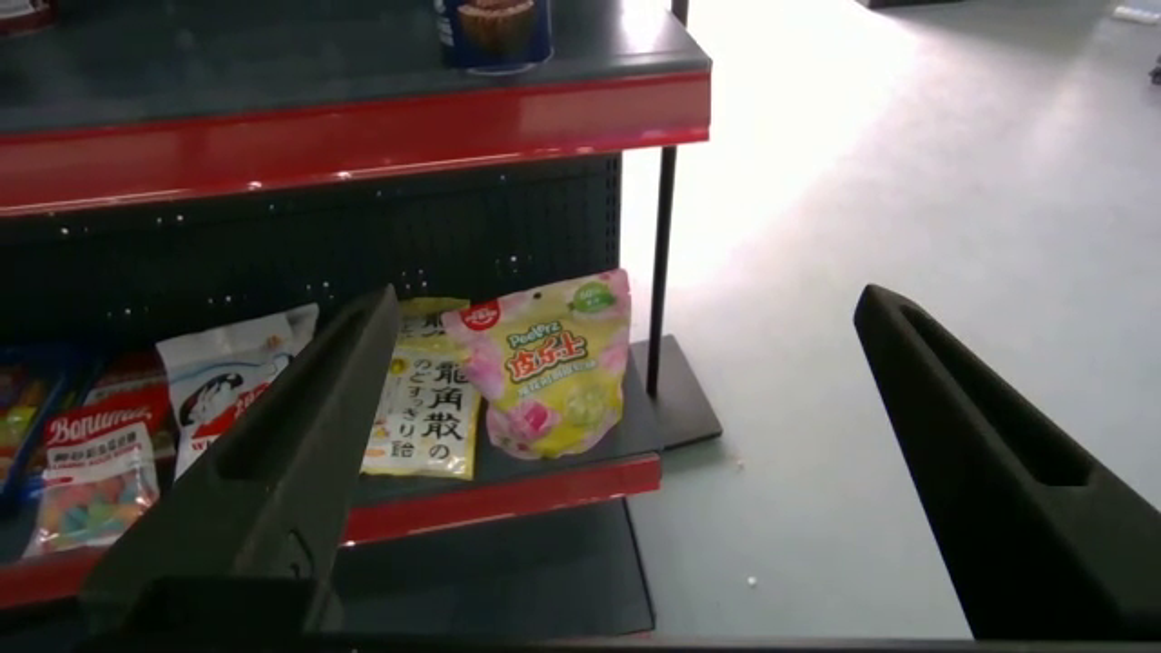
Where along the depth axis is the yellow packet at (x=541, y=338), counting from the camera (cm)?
57.7
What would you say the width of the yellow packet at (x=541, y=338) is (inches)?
6.1
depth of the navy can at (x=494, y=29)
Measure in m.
0.324
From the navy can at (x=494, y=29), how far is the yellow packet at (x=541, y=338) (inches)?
12.1
